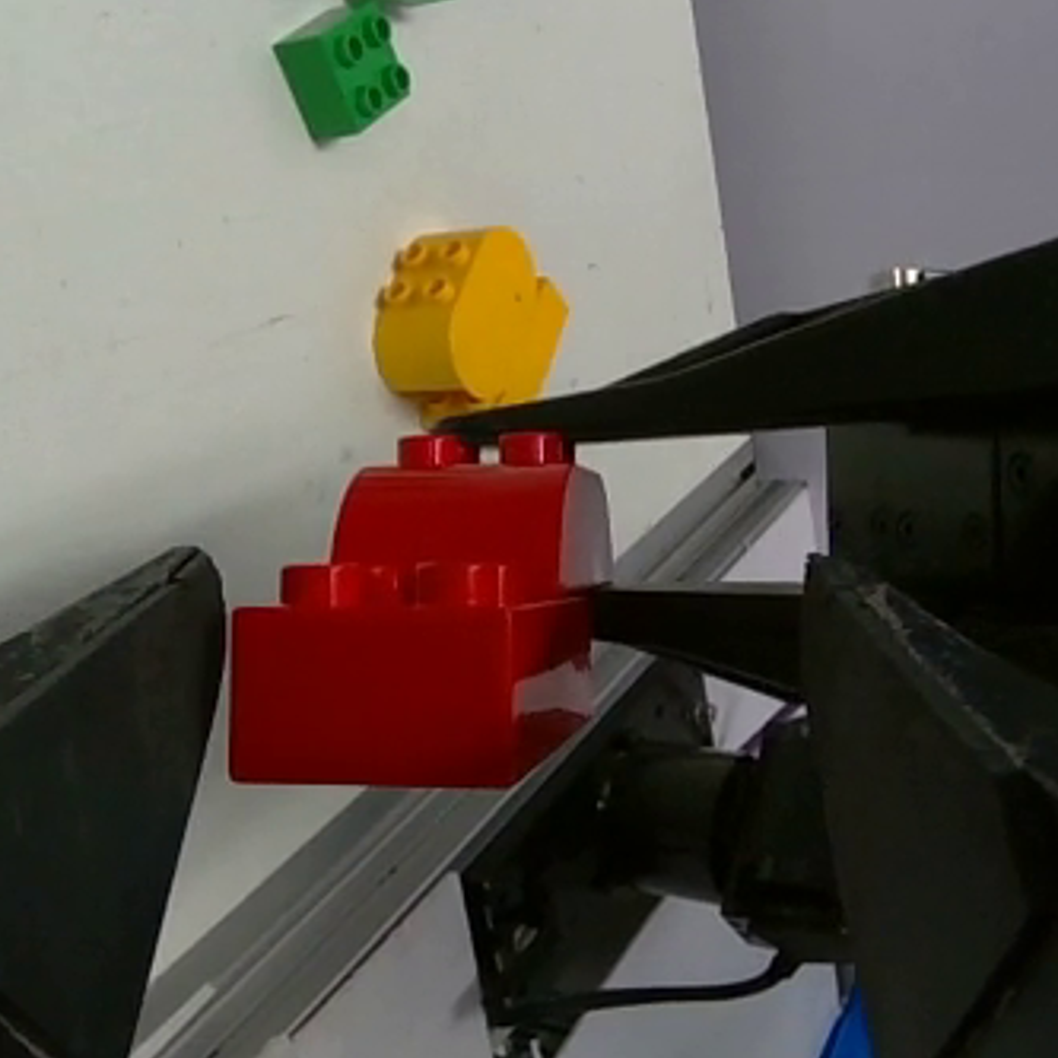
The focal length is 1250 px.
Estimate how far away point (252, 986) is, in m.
0.370
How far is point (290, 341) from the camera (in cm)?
38.0
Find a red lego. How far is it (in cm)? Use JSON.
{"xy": [424, 659], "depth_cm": 14.8}
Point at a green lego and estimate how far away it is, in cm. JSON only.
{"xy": [344, 77], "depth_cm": 37.3}
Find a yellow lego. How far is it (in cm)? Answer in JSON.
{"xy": [465, 335], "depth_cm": 40.7}
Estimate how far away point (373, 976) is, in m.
0.408
